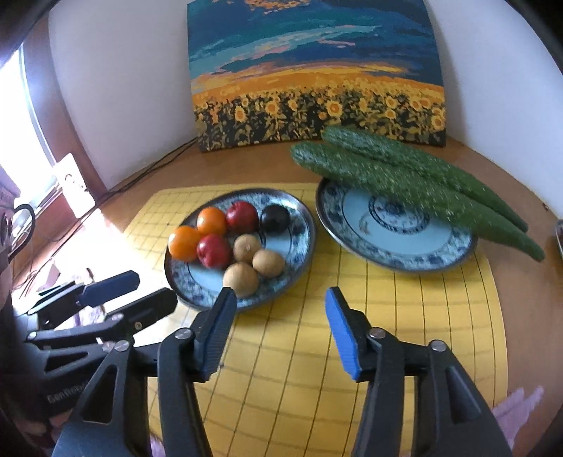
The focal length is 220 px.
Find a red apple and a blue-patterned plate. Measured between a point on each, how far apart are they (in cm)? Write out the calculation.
Red apple: at (214, 251), depth ≈ 16.7 cm
Blue-patterned plate: at (393, 237), depth ≈ 17.7 cm
Gap in the image plane ≈ 15.5 cm
Depth gap = 17.7 - 16.7 = 1.0 cm
Straight-line distance = sqrt(gap in the image plane^2 + depth gap^2) = sqrt(15.5^2 + 1.0^2) = 15.5 cm
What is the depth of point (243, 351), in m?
0.138
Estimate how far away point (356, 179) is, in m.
0.189
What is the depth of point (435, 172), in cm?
16.7
